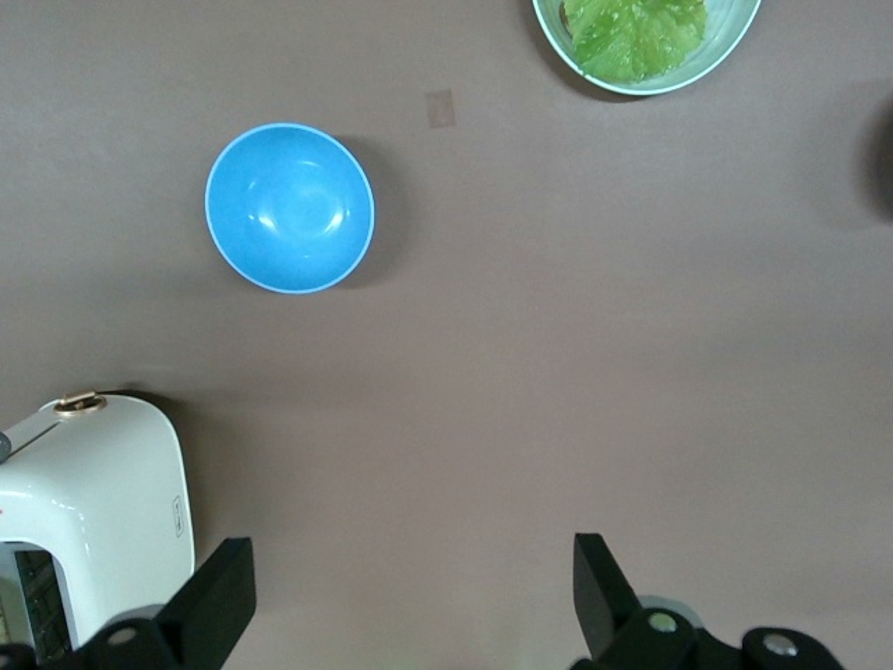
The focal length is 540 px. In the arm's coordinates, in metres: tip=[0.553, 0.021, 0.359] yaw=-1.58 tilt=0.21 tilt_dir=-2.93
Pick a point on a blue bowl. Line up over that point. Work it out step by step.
Blue bowl: pixel (289, 205)
Going straight down, the gripper lands at: (421, 296)
Error right in the picture ~ -0.112 m
Error up in the picture ~ 0.087 m
Picture right, in the arm's axes = (cos(yaw), sin(yaw)) = (cos(-1.58), sin(-1.58)) = (-0.009, -1.000)
Picture up, in the arm's axes = (-sin(yaw), cos(yaw)) = (1.000, -0.009)
Move = error right * picture right + error up * picture up = -0.112 * (-0.009, -1.000) + 0.087 * (1.000, -0.009) = (0.088, 0.111) m
New position = tip + move = (0.553, 0.021) + (0.088, 0.111) = (0.641, 0.132) m
Distance to move = sqrt(0.088**2 + 0.111**2) = 0.142 m
Lined up to begin with (within 0.02 m)? 0.142 >= 0.02, so no
